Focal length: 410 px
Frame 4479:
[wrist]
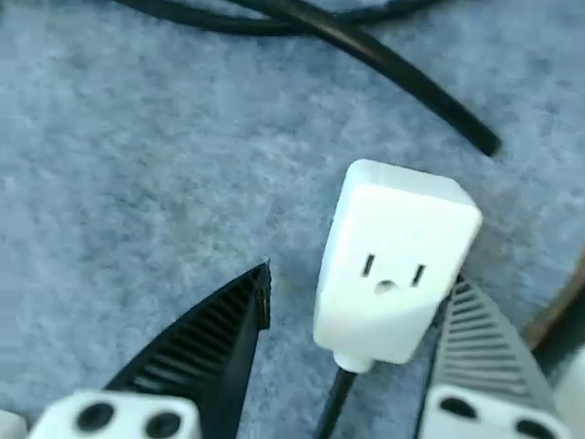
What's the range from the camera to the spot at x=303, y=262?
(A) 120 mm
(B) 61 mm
A
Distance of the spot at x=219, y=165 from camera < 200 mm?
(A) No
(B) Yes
B
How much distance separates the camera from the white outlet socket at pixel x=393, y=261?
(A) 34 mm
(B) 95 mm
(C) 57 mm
B
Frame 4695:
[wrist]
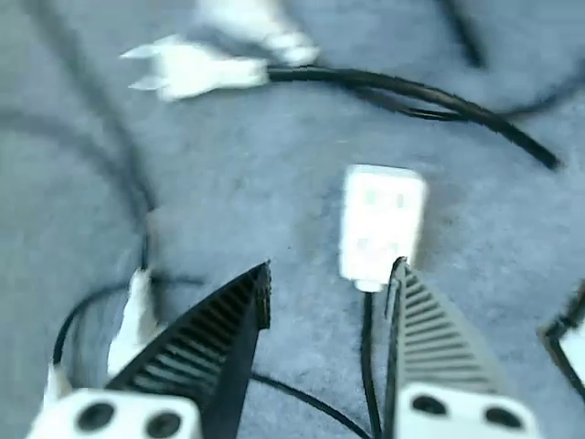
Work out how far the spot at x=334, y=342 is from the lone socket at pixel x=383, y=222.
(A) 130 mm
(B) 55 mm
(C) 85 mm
C
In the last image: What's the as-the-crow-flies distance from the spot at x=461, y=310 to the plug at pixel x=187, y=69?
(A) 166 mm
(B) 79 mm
A
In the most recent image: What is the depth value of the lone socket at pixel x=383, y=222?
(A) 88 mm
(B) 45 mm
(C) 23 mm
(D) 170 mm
D
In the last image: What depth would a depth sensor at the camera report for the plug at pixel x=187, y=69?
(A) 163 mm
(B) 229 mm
A
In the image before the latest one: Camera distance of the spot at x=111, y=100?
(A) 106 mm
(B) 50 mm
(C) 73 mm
A
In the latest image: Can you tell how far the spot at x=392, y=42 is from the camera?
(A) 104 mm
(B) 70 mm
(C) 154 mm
C
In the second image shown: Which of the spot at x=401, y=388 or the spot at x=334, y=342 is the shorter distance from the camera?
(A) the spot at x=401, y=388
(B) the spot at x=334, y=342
A
